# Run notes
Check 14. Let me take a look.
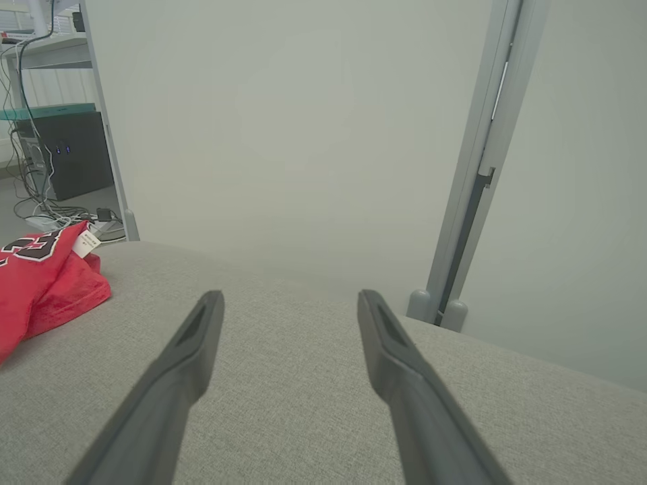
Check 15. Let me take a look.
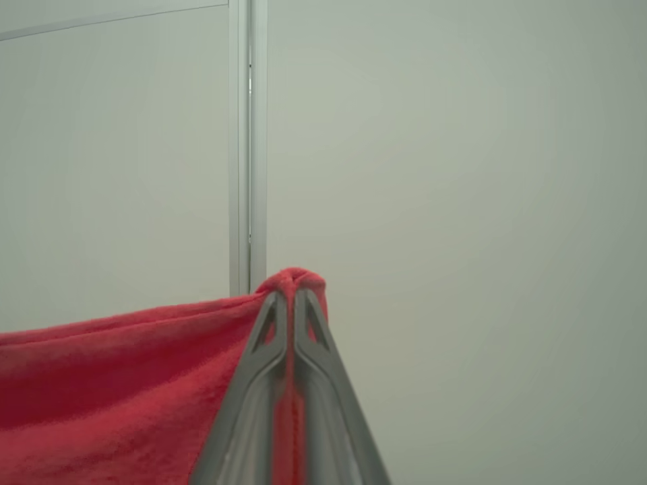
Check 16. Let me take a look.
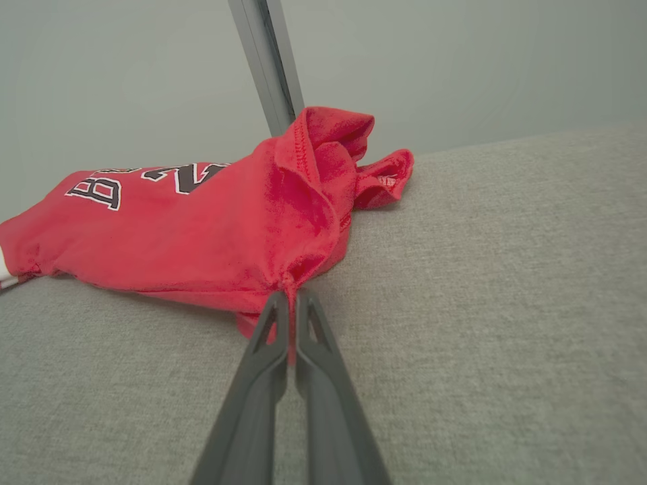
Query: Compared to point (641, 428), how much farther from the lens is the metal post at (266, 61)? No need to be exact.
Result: ~42 cm
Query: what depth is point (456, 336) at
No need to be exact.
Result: ~12 cm
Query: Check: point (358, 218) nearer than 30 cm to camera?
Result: yes
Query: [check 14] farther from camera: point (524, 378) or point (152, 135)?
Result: point (152, 135)
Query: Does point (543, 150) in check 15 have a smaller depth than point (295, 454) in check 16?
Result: no
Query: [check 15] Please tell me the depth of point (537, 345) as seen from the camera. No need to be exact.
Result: ~55 cm
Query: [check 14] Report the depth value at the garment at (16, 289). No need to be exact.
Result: ~31 cm
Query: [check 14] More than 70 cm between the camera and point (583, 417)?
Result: no
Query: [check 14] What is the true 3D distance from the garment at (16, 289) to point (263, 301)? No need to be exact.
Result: ~27 cm
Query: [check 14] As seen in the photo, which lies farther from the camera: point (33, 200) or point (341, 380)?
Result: point (33, 200)
